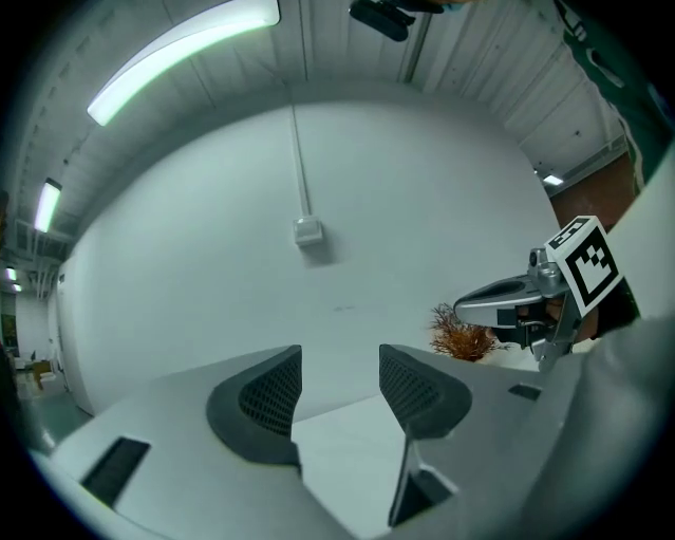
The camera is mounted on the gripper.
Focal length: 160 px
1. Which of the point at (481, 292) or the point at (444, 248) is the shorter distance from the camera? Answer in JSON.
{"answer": "point at (481, 292)"}
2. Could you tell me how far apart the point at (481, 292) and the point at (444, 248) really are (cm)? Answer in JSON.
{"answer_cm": 42.5}
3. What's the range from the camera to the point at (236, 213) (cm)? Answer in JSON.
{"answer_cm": 53.6}
